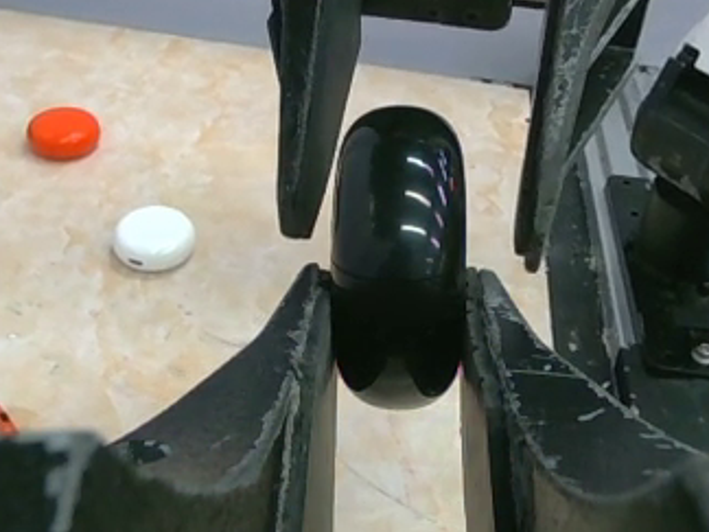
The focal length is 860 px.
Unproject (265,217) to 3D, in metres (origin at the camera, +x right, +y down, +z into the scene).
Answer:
(-0.059, -0.033, 0.579)

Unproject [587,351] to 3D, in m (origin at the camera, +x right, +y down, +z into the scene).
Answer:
(0.144, 0.052, 0.529)

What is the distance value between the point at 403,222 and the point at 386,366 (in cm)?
2.2

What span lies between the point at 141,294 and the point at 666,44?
0.56 m

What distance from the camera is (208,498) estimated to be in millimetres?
49

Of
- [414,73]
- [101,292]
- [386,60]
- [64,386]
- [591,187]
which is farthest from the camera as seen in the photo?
[386,60]

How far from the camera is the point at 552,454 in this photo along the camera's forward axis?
0.08 meters

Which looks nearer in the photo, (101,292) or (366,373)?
(366,373)

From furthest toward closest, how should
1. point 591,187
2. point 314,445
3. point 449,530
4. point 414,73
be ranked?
1. point 414,73
2. point 591,187
3. point 449,530
4. point 314,445

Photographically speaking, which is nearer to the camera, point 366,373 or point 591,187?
point 366,373

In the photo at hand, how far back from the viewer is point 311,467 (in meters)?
0.10

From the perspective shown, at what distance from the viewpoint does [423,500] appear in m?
0.43

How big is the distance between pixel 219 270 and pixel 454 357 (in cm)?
41.6

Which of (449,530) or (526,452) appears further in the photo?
(449,530)

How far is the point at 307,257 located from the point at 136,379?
139 millimetres

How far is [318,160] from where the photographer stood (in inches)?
6.52

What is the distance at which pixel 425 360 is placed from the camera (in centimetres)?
12.8

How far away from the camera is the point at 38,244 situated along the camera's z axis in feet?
1.76

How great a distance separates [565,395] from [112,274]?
46.2cm

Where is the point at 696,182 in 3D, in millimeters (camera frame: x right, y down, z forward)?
(196, -47, 477)

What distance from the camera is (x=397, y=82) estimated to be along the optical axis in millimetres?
741

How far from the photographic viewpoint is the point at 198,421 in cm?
8.6

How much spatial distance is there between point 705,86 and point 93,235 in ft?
1.25
